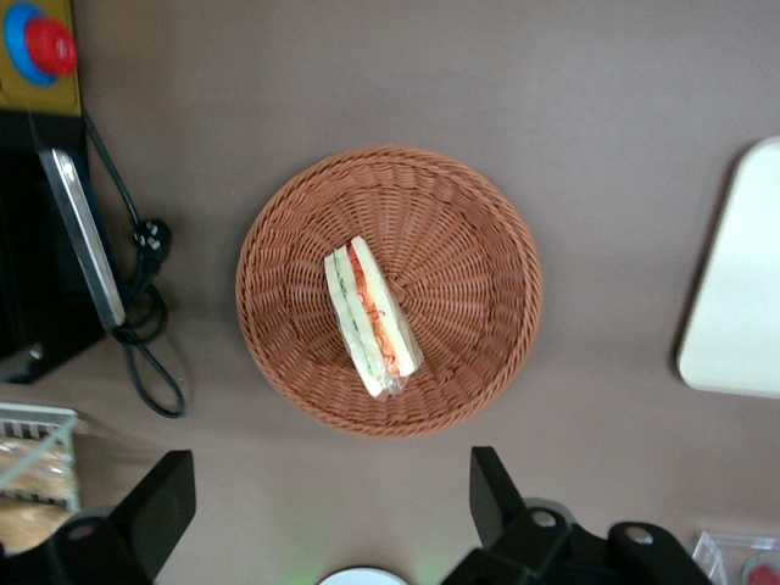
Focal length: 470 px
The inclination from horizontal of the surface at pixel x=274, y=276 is 57 deg.
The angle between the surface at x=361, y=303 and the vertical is 47 deg.
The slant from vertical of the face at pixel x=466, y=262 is 79 deg.
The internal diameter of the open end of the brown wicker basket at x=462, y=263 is 28 centimeters.
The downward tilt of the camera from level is 73 deg.
